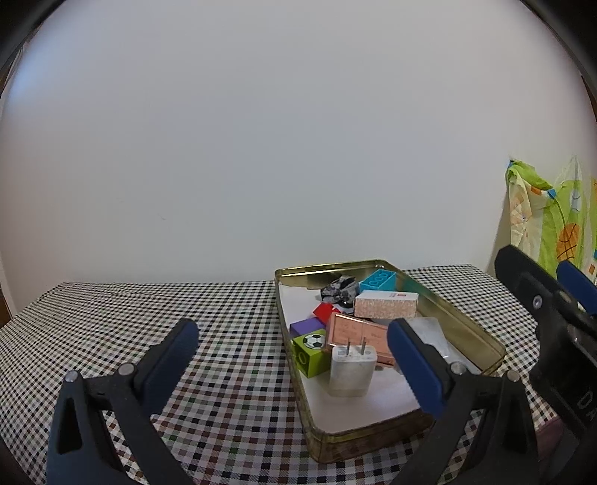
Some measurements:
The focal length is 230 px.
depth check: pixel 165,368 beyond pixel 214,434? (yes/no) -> No
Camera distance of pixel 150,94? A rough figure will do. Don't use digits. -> Thirty-one centimetres
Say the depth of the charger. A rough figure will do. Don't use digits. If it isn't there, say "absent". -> Sixteen centimetres
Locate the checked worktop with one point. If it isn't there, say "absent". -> 209,336
